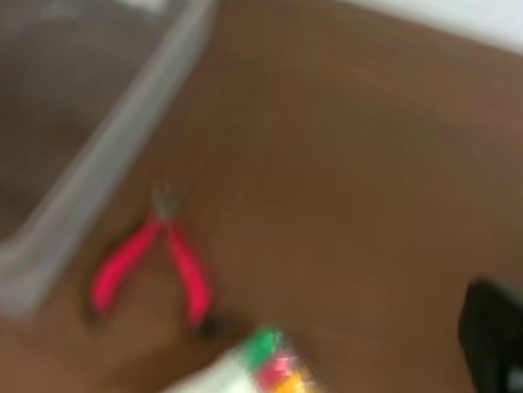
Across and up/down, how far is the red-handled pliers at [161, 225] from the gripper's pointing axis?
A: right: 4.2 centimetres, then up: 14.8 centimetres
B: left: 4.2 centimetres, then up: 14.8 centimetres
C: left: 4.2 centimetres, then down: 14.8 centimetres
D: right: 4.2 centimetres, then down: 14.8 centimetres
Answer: C
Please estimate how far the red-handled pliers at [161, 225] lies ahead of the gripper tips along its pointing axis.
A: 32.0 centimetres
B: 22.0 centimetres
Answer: B
